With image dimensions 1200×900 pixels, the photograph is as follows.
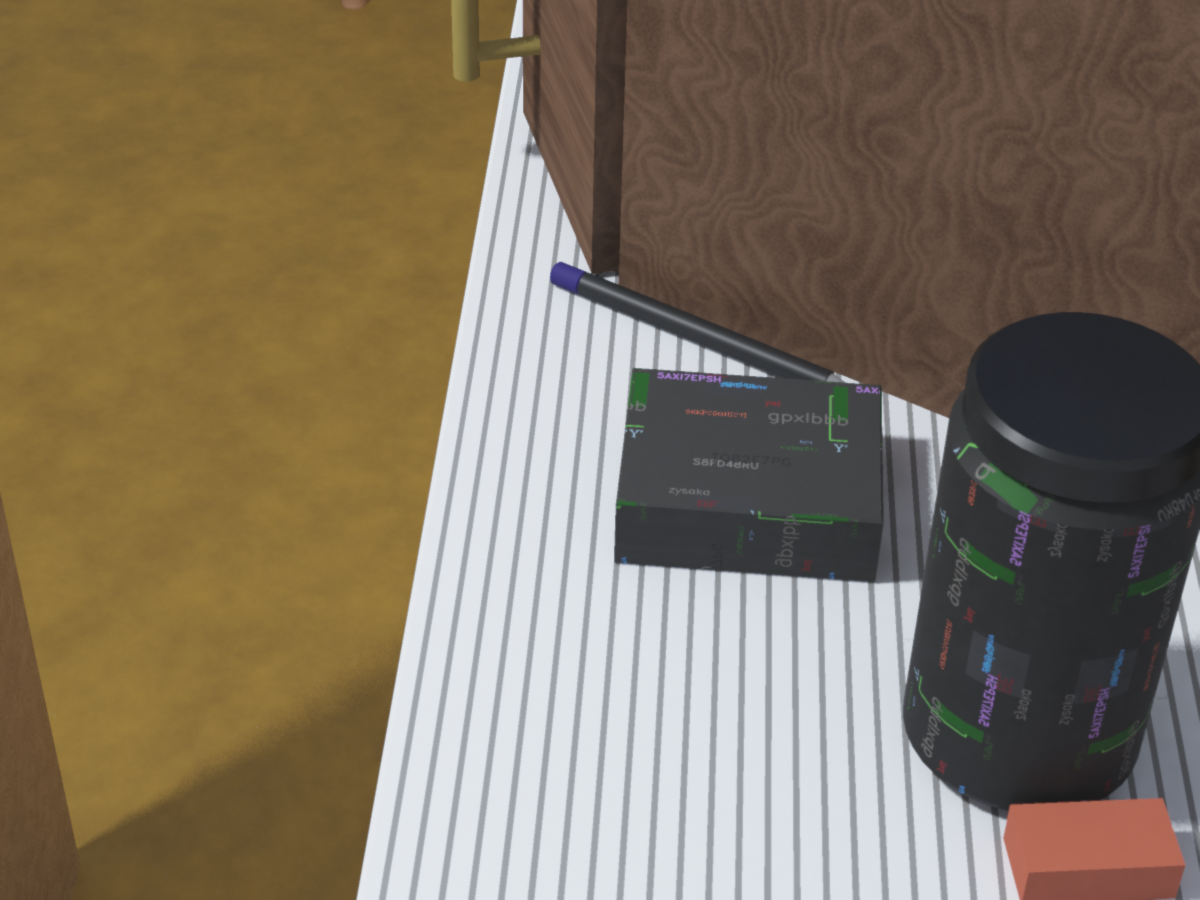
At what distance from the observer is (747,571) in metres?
0.740

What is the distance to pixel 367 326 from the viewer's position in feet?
6.697

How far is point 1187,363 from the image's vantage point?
603mm

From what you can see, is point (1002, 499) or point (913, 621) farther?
point (913, 621)

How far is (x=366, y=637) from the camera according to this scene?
173.9 cm

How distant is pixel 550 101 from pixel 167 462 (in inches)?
42.24

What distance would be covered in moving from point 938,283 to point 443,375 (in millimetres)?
1244

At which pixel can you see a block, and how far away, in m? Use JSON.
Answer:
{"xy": [1093, 850], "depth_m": 0.635}

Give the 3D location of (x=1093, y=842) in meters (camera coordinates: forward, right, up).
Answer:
(0.638, 0.143, -0.114)

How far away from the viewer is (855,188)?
2.526ft

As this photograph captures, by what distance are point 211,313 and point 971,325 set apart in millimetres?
1371

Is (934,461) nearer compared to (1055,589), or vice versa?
(1055,589)

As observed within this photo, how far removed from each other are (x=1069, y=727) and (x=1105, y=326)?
0.379 ft

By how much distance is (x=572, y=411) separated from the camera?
804mm

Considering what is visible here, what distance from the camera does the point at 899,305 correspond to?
78.8 centimetres

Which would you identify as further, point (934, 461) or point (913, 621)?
point (934, 461)

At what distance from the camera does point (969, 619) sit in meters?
0.622

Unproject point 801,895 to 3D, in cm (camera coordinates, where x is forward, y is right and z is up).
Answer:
(64.0, 5.9, -13.0)

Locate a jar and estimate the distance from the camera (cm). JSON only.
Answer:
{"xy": [1055, 559], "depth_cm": 59.1}
